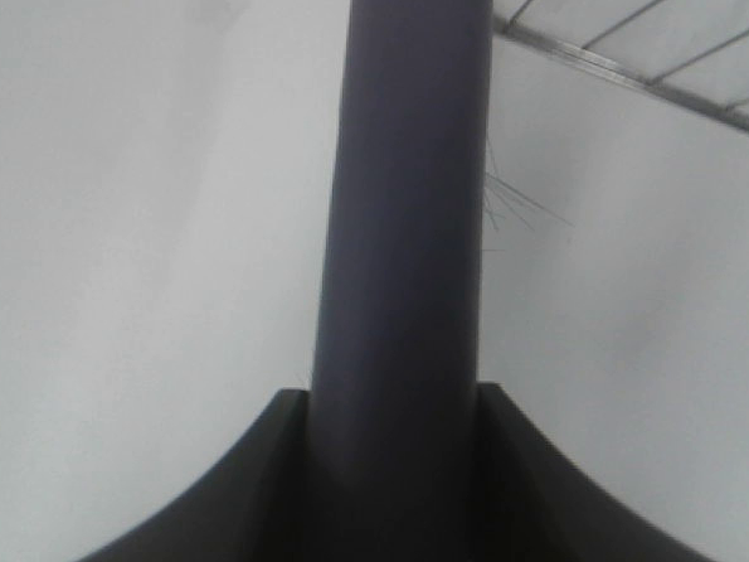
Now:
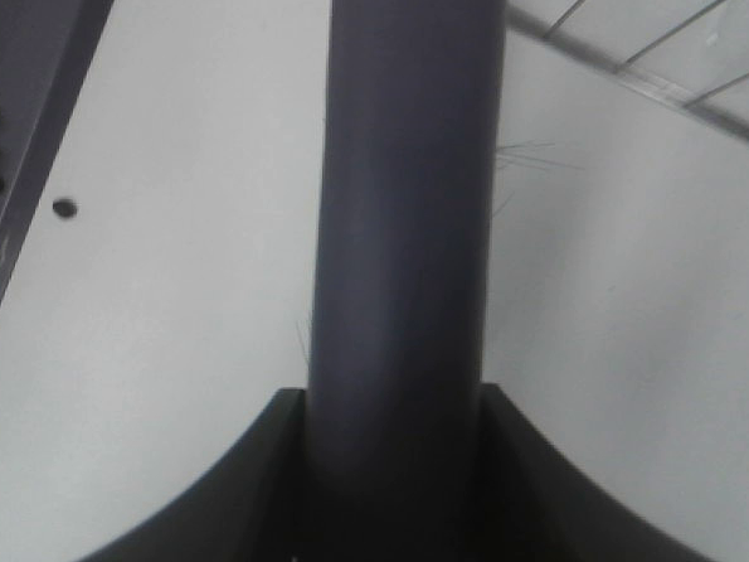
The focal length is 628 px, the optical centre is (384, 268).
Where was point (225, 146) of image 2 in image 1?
[10, 99]
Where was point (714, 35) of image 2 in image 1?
out of view
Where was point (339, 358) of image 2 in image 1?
moved
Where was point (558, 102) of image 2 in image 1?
hidden
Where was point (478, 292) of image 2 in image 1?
moved
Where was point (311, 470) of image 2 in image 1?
on the gripper
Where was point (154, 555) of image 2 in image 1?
on the gripper
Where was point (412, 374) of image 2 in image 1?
moved
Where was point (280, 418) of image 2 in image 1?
on the gripper
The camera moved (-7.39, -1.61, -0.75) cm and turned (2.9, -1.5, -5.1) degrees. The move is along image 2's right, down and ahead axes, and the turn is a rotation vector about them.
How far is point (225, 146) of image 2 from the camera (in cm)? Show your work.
In image 1: (10, 99)
Lens distortion: small
With the camera's turn undone = (10, 99) rotated by (-2.9, 1.5, 5.1) degrees = (51, 104)
Shift in x = 51 - 225 = -174 px
Pixels from centre = 51 - 384 = -333 px
Depth = (focal length * move right - pixels from centre * move ahead) / shift = (628 * (-7.39) - (-333) * (-0.75)) / (-174) = (-4640.92 - 249.75) / (-174) = -4890.67 / (-174) = 28.1 cm
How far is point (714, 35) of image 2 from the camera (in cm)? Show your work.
In image 1: out of view, so can't triangulate
Estimated depth: about 30.9 cm
